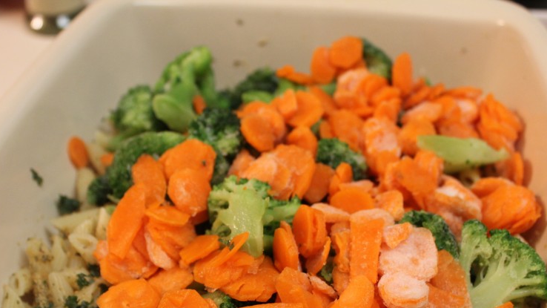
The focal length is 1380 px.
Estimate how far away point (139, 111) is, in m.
0.67
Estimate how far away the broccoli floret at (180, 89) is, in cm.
68.0
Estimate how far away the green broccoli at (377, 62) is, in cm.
68.0
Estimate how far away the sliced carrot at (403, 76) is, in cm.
67.6
